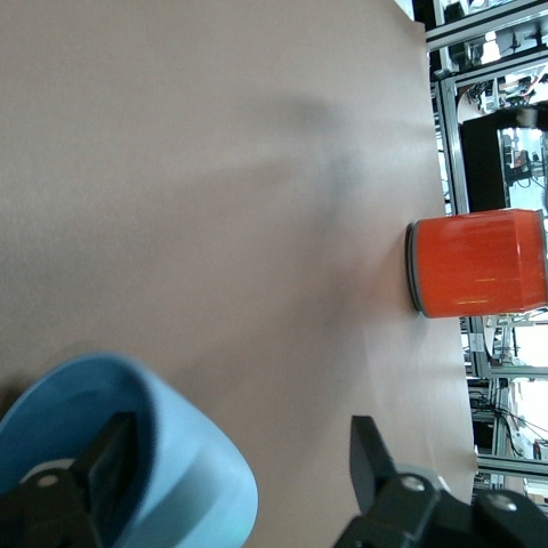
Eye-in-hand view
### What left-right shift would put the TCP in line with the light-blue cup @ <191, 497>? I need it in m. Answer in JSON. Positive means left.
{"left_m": 0.014}

